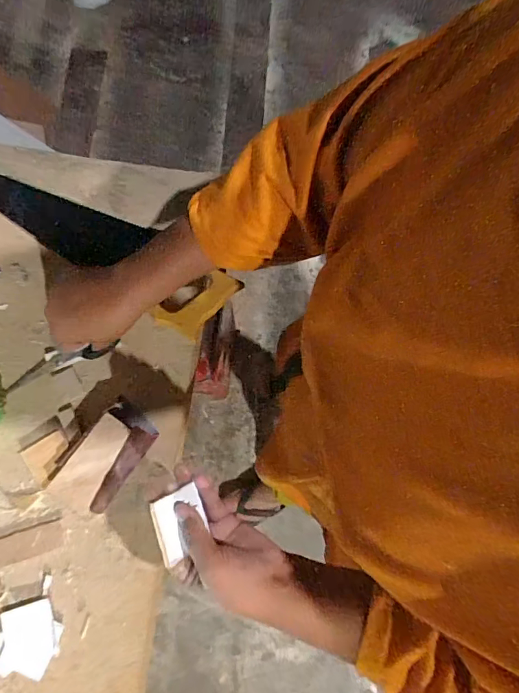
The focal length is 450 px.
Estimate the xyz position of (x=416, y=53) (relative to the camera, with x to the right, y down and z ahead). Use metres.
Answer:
(0.107, -0.200, 0.304)

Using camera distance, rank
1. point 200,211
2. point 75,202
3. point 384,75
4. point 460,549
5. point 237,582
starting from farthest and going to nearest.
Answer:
1. point 75,202
2. point 200,211
3. point 237,582
4. point 384,75
5. point 460,549

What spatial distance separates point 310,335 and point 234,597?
8.85 inches

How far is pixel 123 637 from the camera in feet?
1.633

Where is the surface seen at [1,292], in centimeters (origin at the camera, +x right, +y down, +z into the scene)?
(-32.8, -6.8, 56.7)

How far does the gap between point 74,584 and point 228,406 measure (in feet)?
2.897

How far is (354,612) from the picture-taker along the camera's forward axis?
38.3 cm

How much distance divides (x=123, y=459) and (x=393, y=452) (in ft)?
1.053

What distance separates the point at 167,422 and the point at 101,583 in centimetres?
18.2

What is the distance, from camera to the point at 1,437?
53.2 cm

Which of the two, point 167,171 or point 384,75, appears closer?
point 384,75

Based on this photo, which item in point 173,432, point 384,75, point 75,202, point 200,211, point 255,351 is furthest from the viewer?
point 255,351

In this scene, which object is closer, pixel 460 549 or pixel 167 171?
pixel 460 549

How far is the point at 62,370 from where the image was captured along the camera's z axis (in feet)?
1.779

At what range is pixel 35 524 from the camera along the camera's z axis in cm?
51.0

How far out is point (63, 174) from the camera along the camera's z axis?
597 mm

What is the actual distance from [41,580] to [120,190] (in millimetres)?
474

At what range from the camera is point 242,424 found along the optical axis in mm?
1366

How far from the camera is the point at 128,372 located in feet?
1.788

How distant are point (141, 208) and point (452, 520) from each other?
0.506 meters

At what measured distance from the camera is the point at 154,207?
0.590 m

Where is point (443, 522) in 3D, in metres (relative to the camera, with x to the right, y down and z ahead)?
(0.107, 0.101, 0.270)

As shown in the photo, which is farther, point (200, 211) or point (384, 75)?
point (200, 211)
